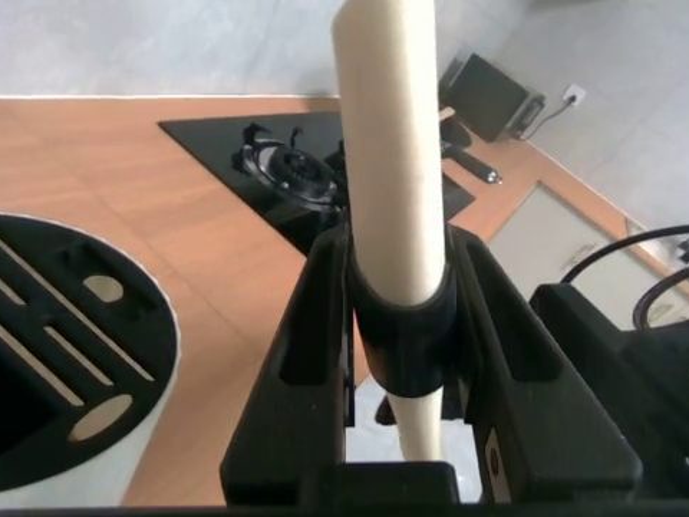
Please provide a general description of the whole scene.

The photo shows a kitchen seen at a tilted angle, with a black gripper holding a long, pale cylindrical object that has a dark band around it. Behind it is an orange-brown countertop with a black hob, and a round black object with slots and holes is visible at the left. Light-coloured cabinets, a grey wall and a wall socket with a cable plugged in appear towards the right.

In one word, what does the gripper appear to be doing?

Holding

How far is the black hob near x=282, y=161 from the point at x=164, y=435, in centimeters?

About 55.2 centimeters apart.

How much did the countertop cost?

The price of the countertop cannot be determined from the photo.

